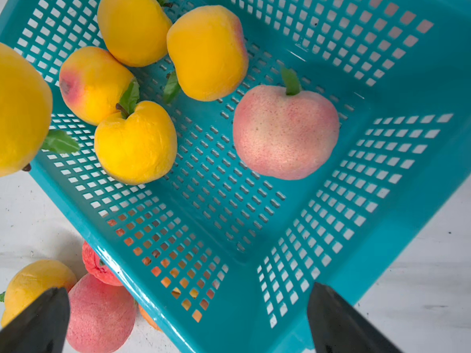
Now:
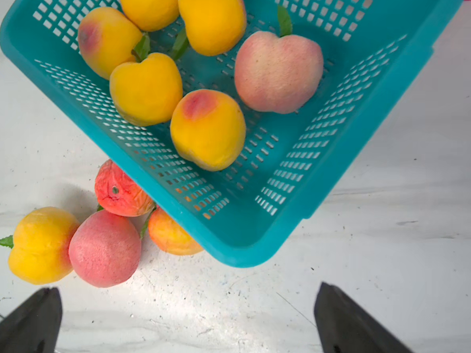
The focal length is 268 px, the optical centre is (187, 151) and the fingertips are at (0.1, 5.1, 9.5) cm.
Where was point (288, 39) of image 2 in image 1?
[295, 104]
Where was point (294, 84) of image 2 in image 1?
[302, 159]
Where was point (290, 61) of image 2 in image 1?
[296, 134]
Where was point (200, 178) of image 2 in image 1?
[197, 241]
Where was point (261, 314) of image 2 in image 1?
out of view
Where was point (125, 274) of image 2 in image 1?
[117, 344]
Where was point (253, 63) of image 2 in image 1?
[252, 130]
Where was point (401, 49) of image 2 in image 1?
[446, 137]
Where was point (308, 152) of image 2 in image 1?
[325, 233]
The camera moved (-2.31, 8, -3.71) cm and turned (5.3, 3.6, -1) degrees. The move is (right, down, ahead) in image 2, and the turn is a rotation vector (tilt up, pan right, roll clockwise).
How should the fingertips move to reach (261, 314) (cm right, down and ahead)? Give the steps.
In image 1: out of view, so can't triangulate
Depth: about 27.9 cm
Right of the camera: about 7.7 cm
Down from the camera: about 15.9 cm
Offset = (right, down, depth) - fingertips = (7.7, 15.9, 27.9) - (0.1, 5.1, 9.5) = (7.6, 10.8, 18.4) cm
Would closing now pinch that exact spot? no
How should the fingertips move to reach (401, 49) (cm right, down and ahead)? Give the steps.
In image 1: (446, 137)
Lens distortion: small
Corrected for the turn = (446, 137) rotated by (-5.3, -3.6, 1) degrees = (415, 166)
Parallax in y = 166 - 49 = 117 px
Pixels from centre = 166 - 151 = 15 px
Depth = (focal length * move down - pixels from centre * move ahead) / parallax = (268 * 8 - 15 * (-3.71)) / 117 = (2144 - (-55.65)) / 117 = 2199.65 / 117 = 18.8 cm
Right of the camera: about 15.1 cm
Down from the camera: about -6.6 cm
Offset = (right, down, depth) - fingertips = (15.1, -6.6, 18.8) - (0.1, 5.1, 9.5) = (15.0, -11.7, 9.3) cm
Would closing now pinch that exact spot? no
